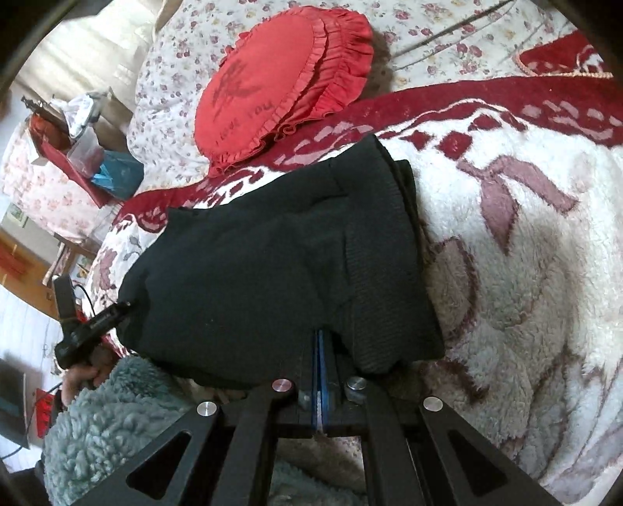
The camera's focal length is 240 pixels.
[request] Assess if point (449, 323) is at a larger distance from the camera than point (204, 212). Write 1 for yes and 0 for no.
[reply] 0
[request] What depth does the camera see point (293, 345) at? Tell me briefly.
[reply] About 13 cm from the camera.
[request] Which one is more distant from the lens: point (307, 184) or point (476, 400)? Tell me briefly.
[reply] Point (307, 184), I'd say.
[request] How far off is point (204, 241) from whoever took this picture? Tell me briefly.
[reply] Somewhere near 23 cm.
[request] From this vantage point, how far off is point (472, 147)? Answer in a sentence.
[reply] The depth is 11 cm.
